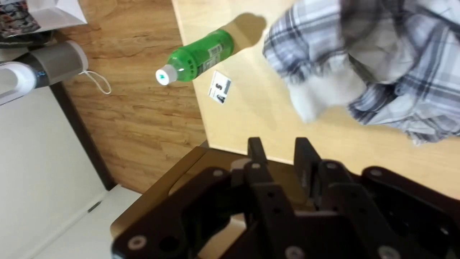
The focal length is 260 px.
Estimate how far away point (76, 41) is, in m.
1.747
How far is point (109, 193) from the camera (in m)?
2.582
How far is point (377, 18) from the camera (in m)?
0.347
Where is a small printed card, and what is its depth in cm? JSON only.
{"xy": [220, 87], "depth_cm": 69.6}
